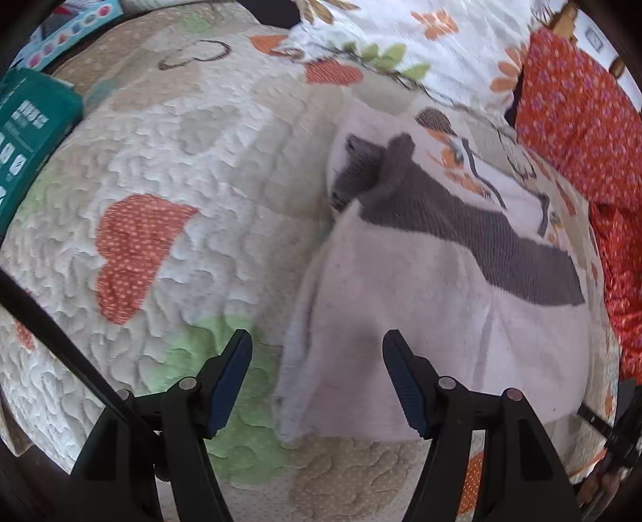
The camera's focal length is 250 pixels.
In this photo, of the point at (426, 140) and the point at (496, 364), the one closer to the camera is the point at (496, 364).
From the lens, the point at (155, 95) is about 0.178m away.
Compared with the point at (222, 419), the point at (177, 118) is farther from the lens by 0.107m.
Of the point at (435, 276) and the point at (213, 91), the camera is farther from the point at (213, 91).
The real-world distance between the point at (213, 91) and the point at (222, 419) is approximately 0.285m.
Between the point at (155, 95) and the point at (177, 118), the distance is 0.068m.
